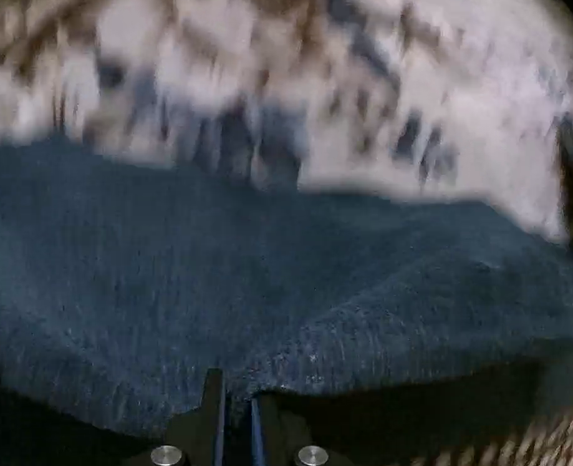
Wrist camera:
Is point [350, 112] located more distant from the camera compared to point [125, 127]? Reply YES or NO.
=> YES
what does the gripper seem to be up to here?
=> it seems to be gripping and handling a piece of cloth.
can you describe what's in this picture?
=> a dark blue piece of fabric stretches across the middle of the view, with the gripper's fingers at its lower edge. behind it is a pale surface with a blurry brown and blue-grey pattern. the bottom of the photo is mostly dark, with a bit of speckled texture in the right corner.
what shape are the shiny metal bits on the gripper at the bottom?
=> small and round
